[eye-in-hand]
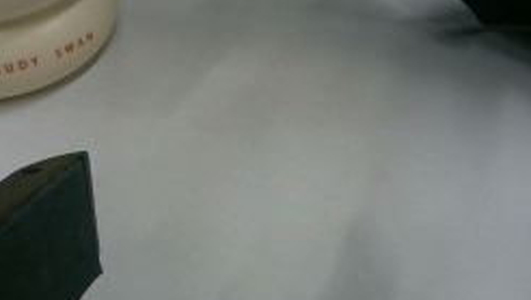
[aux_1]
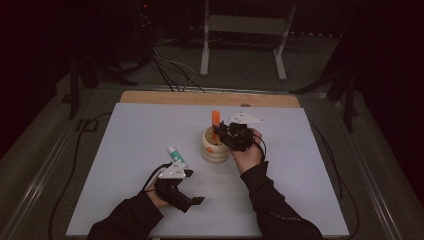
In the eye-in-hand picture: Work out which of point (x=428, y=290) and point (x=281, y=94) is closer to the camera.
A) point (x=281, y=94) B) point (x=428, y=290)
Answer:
B) point (x=428, y=290)
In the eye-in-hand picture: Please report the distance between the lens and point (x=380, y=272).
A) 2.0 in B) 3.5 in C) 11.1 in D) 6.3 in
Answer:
D) 6.3 in
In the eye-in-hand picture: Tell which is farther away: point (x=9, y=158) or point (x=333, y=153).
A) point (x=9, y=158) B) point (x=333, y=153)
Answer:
B) point (x=333, y=153)
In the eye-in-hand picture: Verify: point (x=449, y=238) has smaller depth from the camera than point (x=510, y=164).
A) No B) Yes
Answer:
B) Yes
